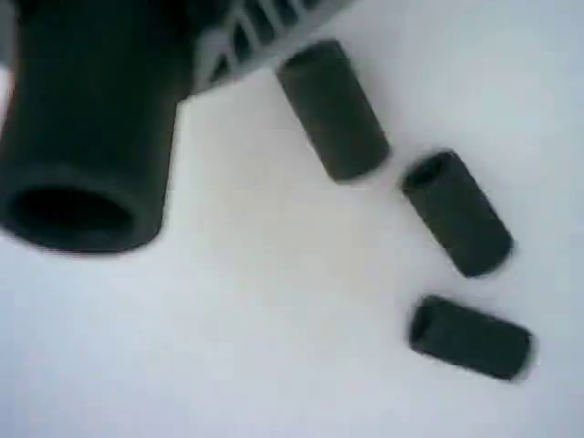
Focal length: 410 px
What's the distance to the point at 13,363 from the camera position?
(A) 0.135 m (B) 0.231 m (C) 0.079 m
(B)
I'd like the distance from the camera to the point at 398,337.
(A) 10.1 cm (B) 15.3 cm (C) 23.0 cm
(C)
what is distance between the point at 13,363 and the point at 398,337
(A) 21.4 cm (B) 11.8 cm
(A)
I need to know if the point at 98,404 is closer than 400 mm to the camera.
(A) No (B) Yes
(B)
